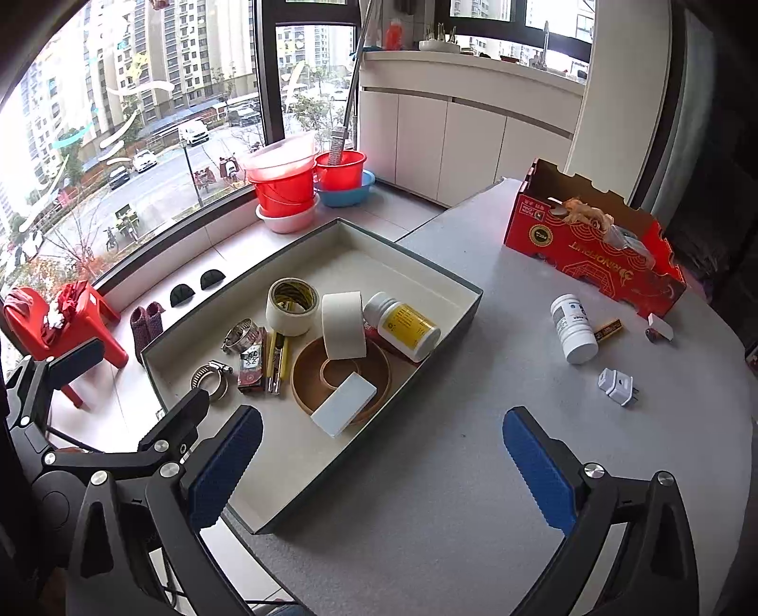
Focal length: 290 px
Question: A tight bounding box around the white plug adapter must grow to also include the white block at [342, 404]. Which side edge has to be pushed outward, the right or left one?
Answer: Left.

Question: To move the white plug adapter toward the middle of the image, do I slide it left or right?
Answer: Left.

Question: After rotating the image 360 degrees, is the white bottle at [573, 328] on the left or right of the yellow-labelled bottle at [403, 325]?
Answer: Right.

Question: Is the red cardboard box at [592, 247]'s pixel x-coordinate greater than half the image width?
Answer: Yes.

